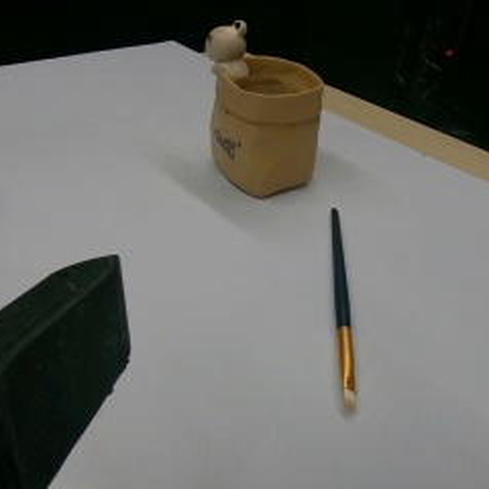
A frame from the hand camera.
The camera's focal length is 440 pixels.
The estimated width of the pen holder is 72 mm.
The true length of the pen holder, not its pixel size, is 105 mm.
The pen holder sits 276 mm from the camera.
